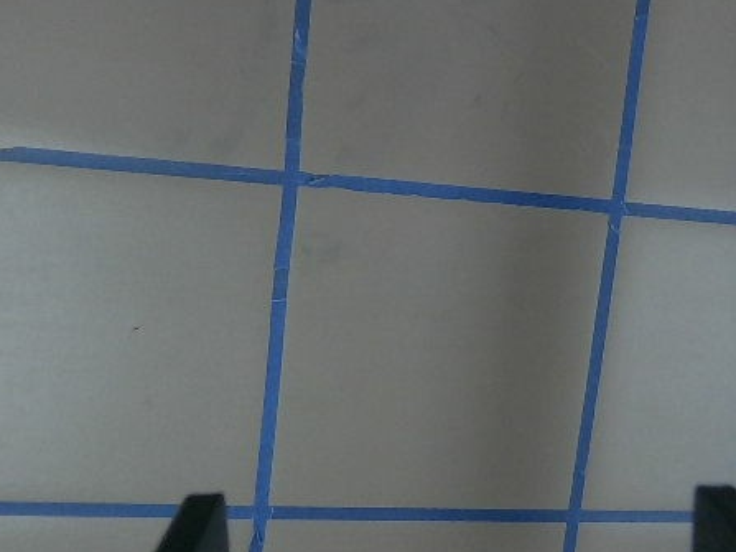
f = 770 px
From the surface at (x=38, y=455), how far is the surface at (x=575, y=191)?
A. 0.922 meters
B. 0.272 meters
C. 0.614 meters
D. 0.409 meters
D
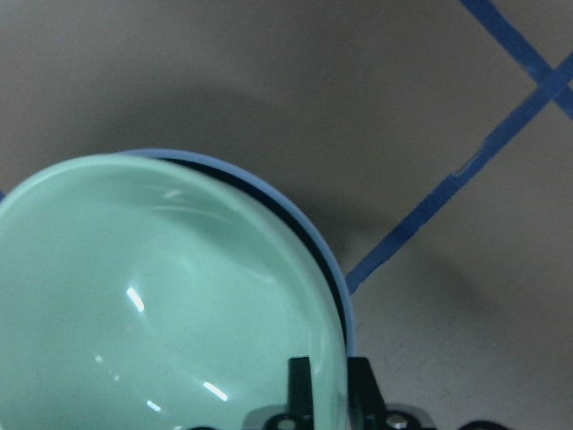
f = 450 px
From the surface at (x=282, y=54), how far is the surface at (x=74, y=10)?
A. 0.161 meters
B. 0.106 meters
B
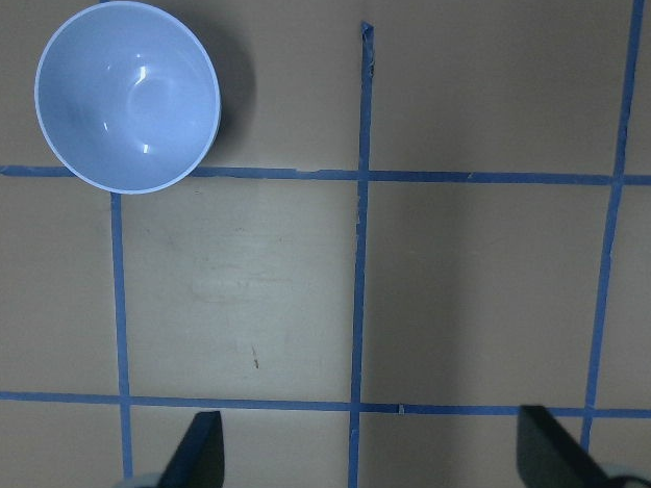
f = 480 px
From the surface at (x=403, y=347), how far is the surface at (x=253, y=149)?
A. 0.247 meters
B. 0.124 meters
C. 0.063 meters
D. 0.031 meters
A
